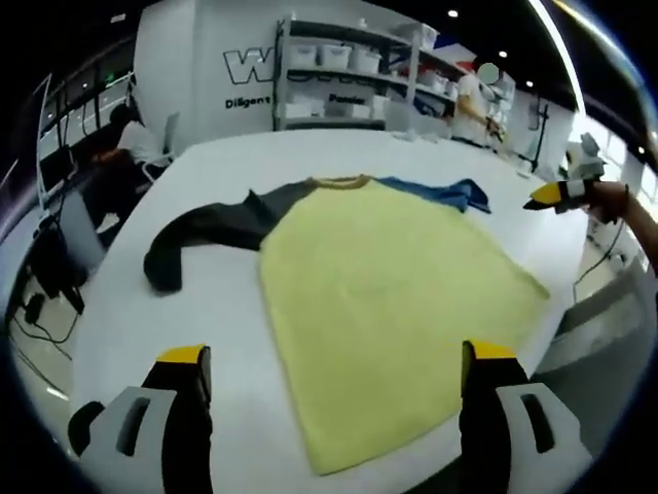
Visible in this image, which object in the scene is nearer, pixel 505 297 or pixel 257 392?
pixel 257 392

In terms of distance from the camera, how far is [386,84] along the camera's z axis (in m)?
2.365

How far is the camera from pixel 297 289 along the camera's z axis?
0.713ft

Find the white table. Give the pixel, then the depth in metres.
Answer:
[206,298], 0.199 metres

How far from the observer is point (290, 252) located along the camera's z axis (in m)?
0.260

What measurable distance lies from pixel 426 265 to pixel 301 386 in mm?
199

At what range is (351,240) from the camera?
28.5 centimetres

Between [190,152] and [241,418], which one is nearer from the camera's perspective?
[241,418]

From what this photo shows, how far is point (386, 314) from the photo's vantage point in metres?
0.199

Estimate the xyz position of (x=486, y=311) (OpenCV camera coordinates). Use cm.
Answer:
(17.7, 7.5, 19.9)

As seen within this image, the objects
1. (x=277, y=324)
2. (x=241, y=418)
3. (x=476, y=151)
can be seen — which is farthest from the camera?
(x=476, y=151)

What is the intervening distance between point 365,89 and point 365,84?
0.208ft

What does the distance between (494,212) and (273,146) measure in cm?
71.2

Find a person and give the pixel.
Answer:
(134, 139)

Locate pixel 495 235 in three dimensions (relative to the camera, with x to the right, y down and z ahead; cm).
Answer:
(30.9, -2.2, 33.4)

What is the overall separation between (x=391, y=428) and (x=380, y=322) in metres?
0.099

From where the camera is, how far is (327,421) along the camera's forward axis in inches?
4.71

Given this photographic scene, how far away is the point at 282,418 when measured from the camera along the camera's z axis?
12.1cm

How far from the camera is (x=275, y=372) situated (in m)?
0.151
